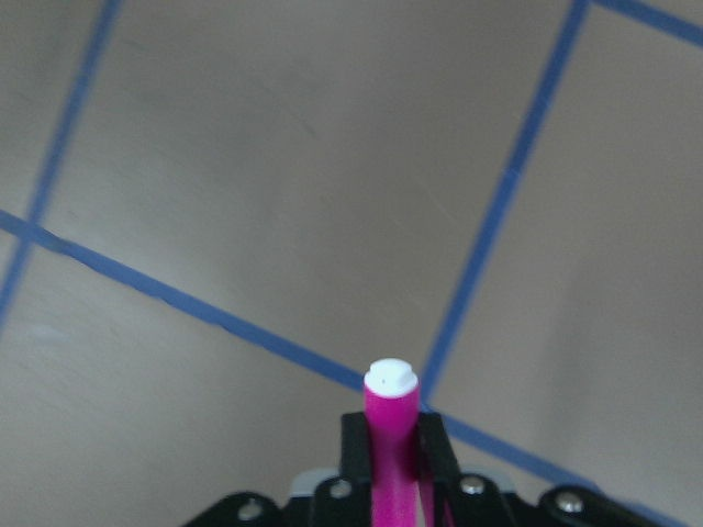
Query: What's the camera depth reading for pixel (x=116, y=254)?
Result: About 29.1 centimetres
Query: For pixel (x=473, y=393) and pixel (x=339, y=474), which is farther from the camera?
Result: Pixel (x=473, y=393)
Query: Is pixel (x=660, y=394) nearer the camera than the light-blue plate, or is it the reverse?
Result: Not found
